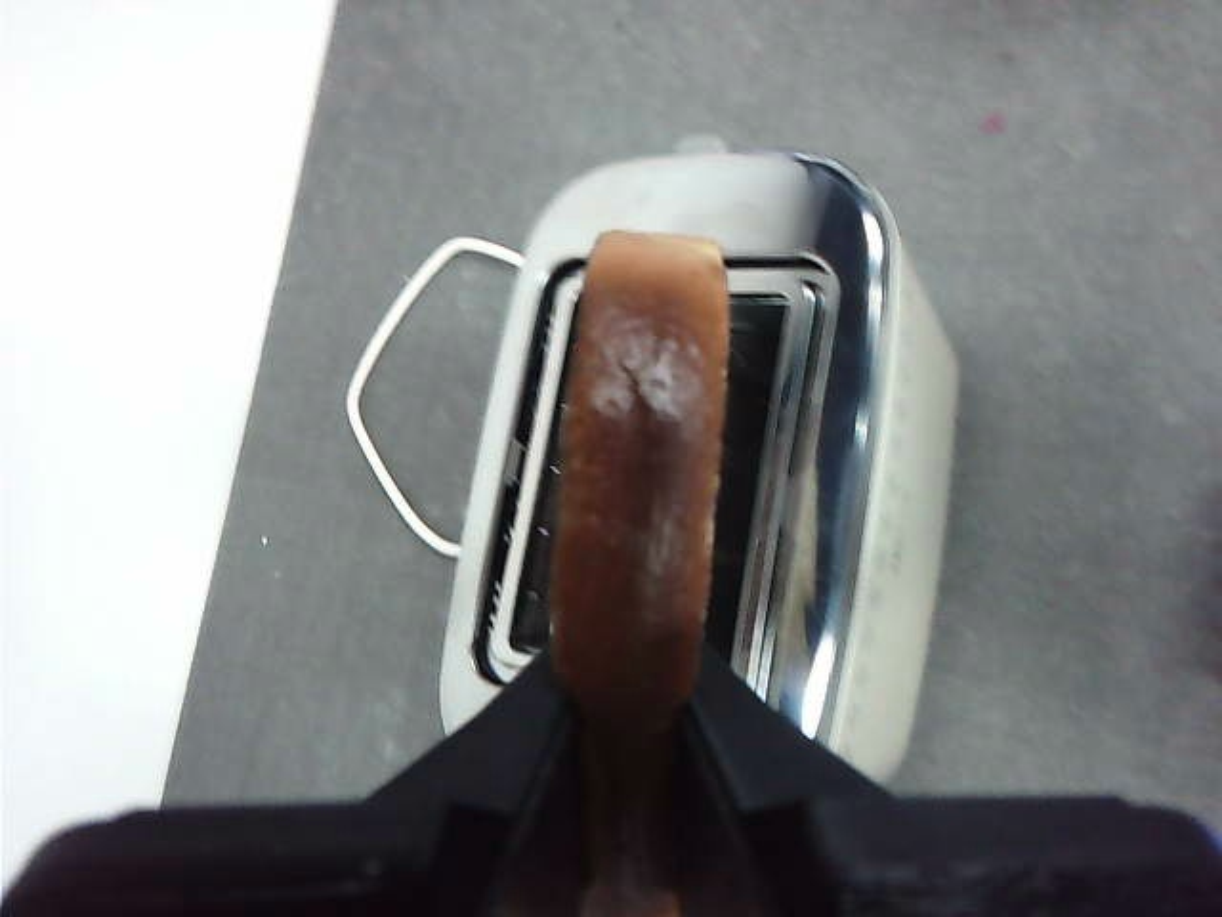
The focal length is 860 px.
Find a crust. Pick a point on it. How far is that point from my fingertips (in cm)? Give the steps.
Where the fingertips would meet: at (632, 668), depth ≈ 12.3 cm
Crust: at (638, 480), depth ≈ 8.8 cm
Ahead = object depth − fingertip depth = 8.8 − 12.3 = -3.5 cm
Right of the fingertips ≈ 0.0 cm
Down from the fingertips ≈ -2.8 cm
Total distance = √(ahead² + right² + down²) = √((-3.5)² + 0.0² + (-2.8)²) = 4.5 cm
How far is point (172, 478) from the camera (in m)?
0.638
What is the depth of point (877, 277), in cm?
29.0
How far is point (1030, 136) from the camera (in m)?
0.452
